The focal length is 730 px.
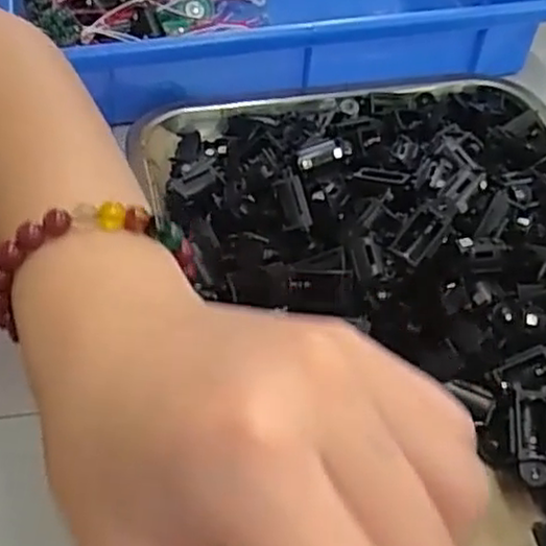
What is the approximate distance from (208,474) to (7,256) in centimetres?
10.6

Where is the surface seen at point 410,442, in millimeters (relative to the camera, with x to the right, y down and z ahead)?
(29, 35, 155)

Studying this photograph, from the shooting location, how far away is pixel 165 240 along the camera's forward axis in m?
0.230

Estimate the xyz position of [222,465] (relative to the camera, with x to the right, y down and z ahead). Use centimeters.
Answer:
(-0.9, 3.4, 13.5)

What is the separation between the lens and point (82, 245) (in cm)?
21.1

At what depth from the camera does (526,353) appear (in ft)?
0.997

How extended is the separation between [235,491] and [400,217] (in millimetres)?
220

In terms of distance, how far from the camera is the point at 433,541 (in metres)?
0.148

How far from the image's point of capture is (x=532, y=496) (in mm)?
298

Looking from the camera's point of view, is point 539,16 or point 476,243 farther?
point 539,16

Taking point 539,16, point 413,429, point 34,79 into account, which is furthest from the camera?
point 539,16

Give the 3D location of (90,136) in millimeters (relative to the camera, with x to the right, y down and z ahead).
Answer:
(-70, -53, 281)

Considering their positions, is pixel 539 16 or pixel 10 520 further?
pixel 539 16

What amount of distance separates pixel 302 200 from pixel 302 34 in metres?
0.141

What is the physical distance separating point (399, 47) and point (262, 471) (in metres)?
0.393

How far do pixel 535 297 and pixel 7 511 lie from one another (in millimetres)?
236

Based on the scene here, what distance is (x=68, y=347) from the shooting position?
7.48 inches

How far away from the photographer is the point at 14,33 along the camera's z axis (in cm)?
29.6

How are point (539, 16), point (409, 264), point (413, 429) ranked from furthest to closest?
1. point (539, 16)
2. point (409, 264)
3. point (413, 429)

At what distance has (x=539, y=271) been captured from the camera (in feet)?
1.039

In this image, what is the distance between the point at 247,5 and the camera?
1.824 feet

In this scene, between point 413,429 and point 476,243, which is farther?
point 476,243

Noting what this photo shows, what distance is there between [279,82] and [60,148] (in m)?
0.225
